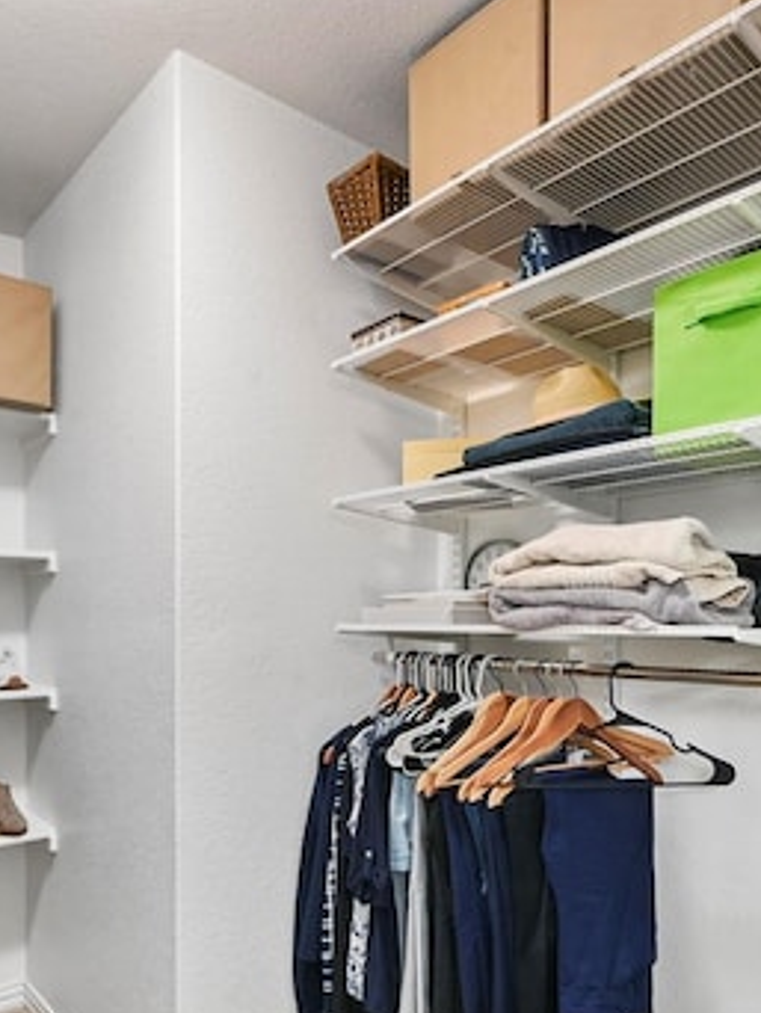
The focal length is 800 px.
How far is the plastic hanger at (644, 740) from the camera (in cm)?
149.0
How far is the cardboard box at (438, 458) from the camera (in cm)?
183.1
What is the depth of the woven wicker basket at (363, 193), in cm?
181.4
